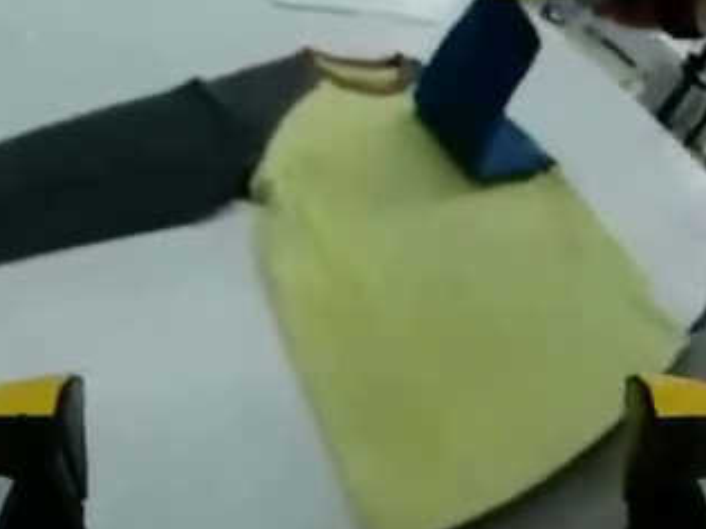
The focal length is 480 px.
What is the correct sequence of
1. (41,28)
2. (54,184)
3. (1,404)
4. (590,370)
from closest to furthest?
(1,404), (54,184), (590,370), (41,28)

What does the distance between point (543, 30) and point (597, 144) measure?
18.26 inches

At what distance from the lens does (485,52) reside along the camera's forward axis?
0.362 m

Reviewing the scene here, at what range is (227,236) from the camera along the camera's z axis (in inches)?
11.84

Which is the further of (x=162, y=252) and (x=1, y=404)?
(x=162, y=252)

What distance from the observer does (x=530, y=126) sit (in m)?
0.550

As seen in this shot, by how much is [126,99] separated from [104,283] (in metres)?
0.179

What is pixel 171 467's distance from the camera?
0.674ft

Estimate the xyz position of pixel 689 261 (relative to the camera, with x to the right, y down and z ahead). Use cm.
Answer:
(42.1, 1.5, 49.1)

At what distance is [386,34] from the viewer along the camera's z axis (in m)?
0.580

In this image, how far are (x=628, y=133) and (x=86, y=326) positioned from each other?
793 mm

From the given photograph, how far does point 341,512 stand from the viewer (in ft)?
0.722

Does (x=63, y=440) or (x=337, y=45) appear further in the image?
(x=337, y=45)

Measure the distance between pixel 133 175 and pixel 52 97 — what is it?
0.118m

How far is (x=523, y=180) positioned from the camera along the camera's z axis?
0.459 m

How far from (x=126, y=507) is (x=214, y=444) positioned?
57 millimetres

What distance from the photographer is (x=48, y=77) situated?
32.4cm

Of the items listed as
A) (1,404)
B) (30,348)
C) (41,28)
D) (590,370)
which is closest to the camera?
(1,404)

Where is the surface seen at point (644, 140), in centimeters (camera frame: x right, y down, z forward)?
(50.9, -19.5, 69.4)

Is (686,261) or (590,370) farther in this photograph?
(686,261)

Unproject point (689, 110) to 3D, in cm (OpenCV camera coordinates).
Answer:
(166.6, -67.2, 182.0)

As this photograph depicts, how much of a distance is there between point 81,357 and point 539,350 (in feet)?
0.972

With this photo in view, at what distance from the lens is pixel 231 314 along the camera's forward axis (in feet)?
0.883
